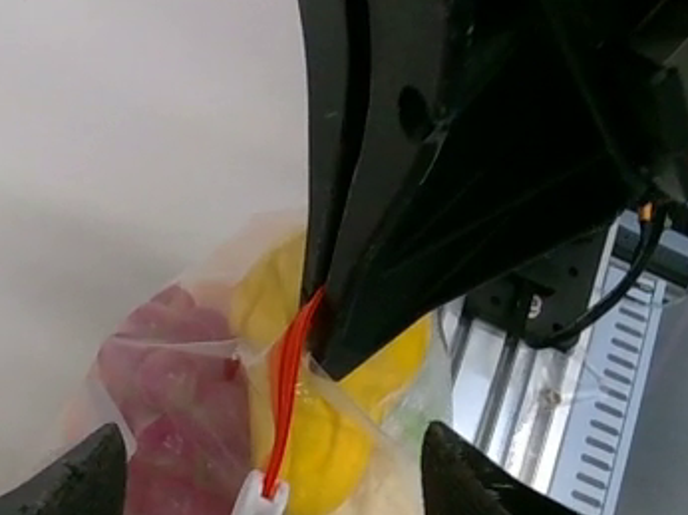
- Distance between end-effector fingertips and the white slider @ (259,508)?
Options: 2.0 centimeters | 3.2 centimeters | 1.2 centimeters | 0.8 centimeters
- 3.2 centimeters
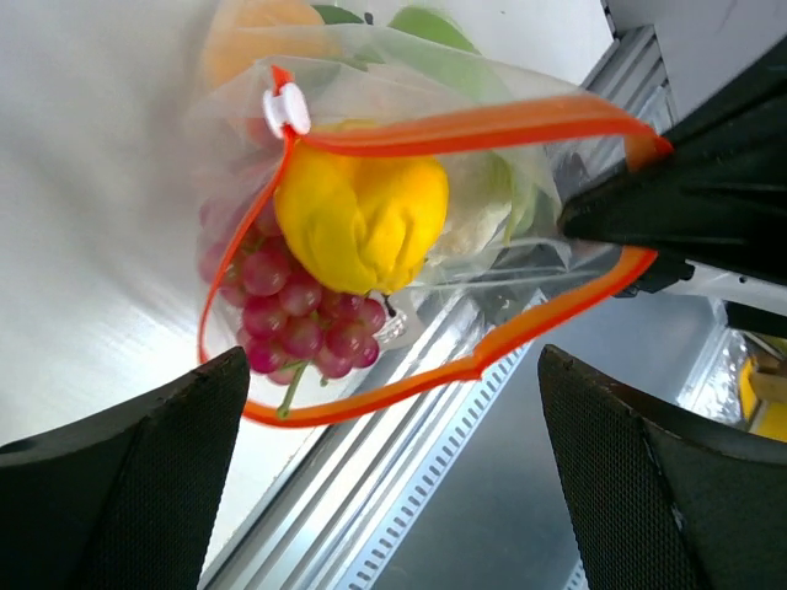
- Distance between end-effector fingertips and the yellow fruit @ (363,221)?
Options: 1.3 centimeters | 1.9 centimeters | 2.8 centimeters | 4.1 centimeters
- 4.1 centimeters
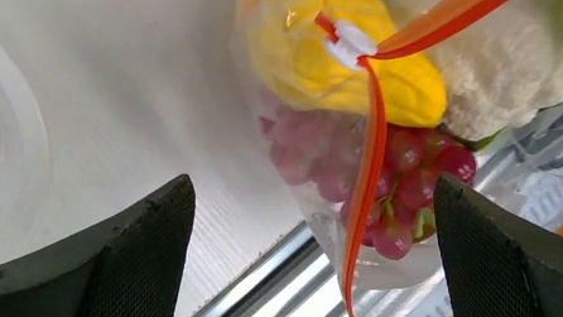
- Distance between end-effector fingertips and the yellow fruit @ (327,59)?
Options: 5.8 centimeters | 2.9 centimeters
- 5.8 centimeters
